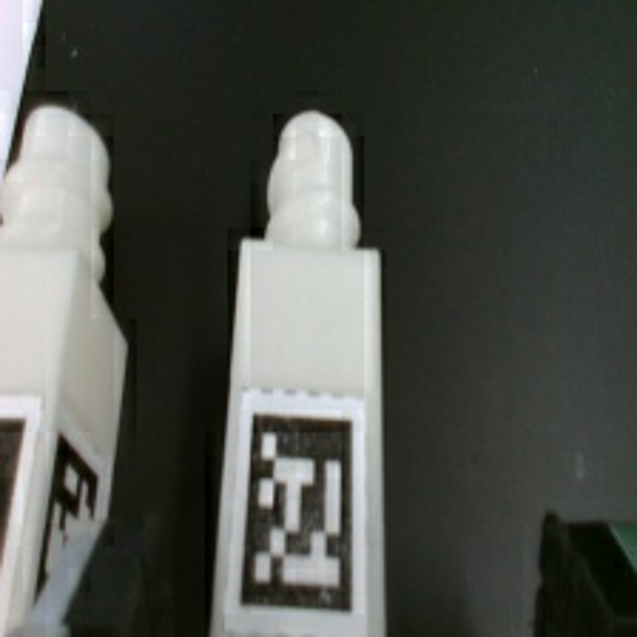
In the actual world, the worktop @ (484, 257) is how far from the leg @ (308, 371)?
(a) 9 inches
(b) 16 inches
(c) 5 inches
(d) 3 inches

(d)

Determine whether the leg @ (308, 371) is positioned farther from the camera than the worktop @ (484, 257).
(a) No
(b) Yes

(a)

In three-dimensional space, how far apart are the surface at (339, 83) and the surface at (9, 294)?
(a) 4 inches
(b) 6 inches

(a)

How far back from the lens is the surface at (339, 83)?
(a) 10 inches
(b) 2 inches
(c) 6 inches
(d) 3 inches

(c)

